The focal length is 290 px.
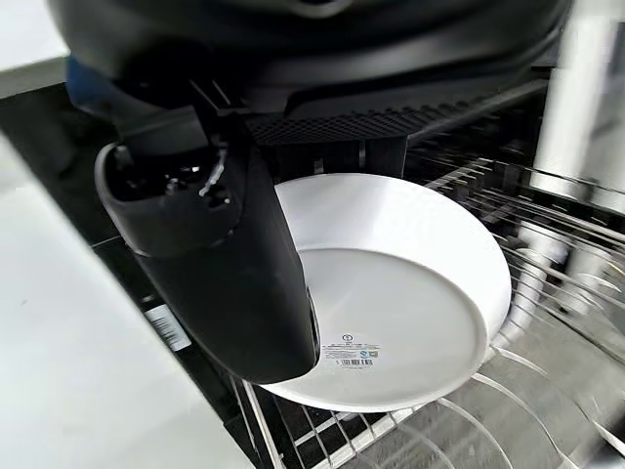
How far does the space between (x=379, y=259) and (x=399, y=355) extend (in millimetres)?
80

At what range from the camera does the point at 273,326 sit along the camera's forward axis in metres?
0.073

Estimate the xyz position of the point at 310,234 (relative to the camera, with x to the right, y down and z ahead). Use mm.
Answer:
(0, -3, 106)

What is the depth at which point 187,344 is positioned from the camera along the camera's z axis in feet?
0.854

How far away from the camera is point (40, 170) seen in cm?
16.5

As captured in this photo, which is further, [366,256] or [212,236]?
[366,256]

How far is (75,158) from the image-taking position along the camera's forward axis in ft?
0.556

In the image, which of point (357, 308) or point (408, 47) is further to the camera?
point (357, 308)

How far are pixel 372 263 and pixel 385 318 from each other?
0.038 meters

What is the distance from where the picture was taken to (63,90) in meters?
0.141

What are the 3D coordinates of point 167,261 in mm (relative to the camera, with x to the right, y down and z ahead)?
(-27, 3, 55)

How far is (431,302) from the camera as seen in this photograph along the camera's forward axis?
0.124 meters

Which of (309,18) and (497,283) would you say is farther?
(497,283)

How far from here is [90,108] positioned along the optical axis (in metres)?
0.053

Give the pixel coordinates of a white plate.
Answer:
[410,294]

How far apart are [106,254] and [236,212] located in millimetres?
206

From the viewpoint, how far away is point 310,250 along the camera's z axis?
0.106 metres
